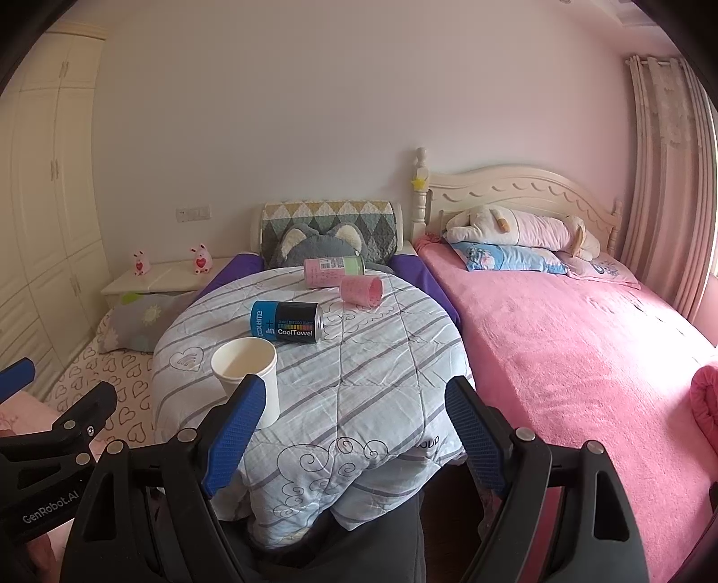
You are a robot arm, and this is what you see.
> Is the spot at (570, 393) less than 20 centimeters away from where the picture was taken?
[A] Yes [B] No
[B] No
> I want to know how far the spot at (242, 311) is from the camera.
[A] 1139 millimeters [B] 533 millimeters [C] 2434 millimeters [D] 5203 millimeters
[B] 533 millimeters
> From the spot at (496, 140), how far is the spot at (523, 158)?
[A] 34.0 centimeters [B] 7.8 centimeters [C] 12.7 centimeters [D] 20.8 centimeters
[D] 20.8 centimeters
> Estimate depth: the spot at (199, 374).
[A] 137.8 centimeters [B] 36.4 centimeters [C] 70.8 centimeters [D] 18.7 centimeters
[B] 36.4 centimeters
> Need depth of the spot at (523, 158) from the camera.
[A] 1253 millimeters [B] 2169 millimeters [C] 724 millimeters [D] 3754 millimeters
[A] 1253 millimeters
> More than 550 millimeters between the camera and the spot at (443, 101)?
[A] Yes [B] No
[A] Yes
